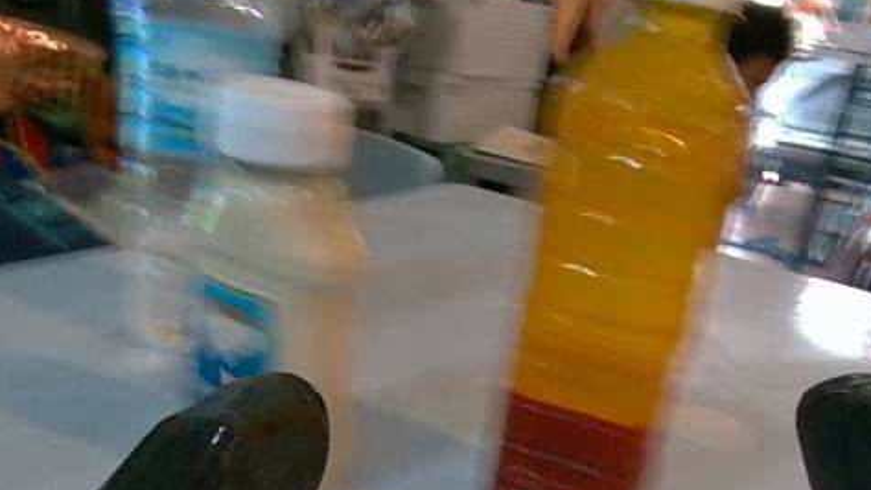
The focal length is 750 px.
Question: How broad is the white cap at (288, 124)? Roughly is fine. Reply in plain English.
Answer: A grasp on the white cap at (288, 124) requires a jaw opening of about 1 in.

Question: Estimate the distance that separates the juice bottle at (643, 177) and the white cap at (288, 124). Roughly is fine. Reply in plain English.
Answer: The juice bottle at (643, 177) and the white cap at (288, 124) are 4 in apart.

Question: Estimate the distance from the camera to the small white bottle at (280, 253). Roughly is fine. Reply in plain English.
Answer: The camera is separated from the small white bottle at (280, 253) by 9 in.

